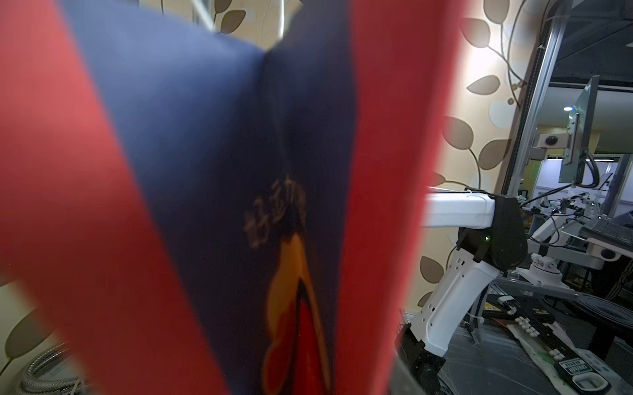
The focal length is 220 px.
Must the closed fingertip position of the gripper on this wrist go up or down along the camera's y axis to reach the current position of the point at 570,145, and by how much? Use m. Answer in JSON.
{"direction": "up", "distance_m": 0.174}

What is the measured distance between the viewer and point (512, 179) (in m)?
0.63

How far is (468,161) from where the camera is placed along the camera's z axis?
0.67 m

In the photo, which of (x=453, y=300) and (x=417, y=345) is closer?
(x=453, y=300)

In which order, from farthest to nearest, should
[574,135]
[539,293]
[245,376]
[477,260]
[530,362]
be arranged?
1. [539,293]
2. [530,362]
3. [574,135]
4. [477,260]
5. [245,376]

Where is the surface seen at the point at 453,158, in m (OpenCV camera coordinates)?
(0.421, -0.112, 0.677)

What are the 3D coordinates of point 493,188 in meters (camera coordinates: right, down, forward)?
(0.538, -0.025, 0.670)

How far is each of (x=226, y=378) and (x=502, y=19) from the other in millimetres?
910

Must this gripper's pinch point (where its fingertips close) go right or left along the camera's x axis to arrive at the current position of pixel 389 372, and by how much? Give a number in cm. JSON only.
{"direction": "right", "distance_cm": 1.7}

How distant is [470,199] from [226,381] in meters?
0.42

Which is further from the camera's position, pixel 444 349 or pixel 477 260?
pixel 444 349

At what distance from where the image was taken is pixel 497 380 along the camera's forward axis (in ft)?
1.82

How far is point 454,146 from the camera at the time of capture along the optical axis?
0.67m

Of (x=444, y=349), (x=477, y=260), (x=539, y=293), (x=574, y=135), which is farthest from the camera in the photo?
(x=539, y=293)

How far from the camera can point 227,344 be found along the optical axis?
61 millimetres

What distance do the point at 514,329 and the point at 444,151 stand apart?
58.7 centimetres

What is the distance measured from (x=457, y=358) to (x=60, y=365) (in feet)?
3.03

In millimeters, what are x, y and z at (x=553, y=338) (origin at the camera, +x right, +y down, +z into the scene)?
(698, 390, 646)

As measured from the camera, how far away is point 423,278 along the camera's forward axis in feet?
2.46

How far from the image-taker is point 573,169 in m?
0.54

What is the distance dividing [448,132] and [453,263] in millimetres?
412

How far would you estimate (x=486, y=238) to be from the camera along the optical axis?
1.241ft

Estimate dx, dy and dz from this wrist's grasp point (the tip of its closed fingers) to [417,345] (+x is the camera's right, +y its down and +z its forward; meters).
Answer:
(0.200, 0.222, 0.337)

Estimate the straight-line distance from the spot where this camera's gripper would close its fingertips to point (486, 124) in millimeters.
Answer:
788

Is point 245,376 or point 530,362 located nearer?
point 245,376

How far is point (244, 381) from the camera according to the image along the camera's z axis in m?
0.07

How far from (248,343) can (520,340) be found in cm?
97.0
